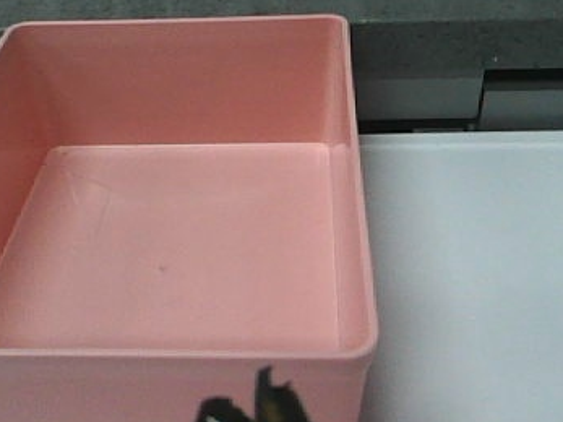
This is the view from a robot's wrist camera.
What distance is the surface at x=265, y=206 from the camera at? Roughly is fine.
I'd say 55 centimetres.
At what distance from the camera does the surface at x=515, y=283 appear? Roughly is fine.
50 centimetres from the camera.
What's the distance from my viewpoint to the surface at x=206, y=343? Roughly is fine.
The surface at x=206, y=343 sits about 45 centimetres away.
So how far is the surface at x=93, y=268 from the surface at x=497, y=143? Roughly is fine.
It's about 32 centimetres.
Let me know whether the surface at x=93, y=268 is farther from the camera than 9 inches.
Yes
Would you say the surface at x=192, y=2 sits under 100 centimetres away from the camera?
Yes
